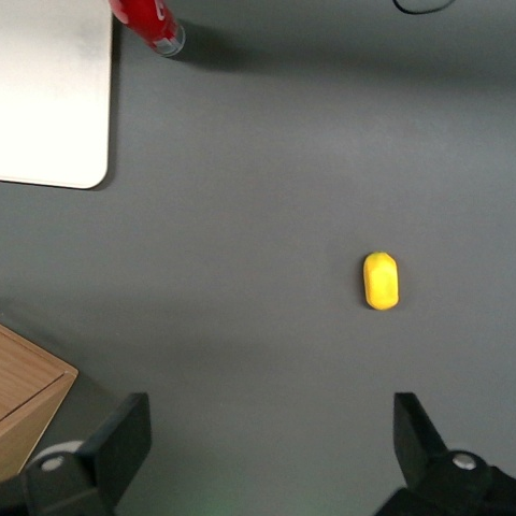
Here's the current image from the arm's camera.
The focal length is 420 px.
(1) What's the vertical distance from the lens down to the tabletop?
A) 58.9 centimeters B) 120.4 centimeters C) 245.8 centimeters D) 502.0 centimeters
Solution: A
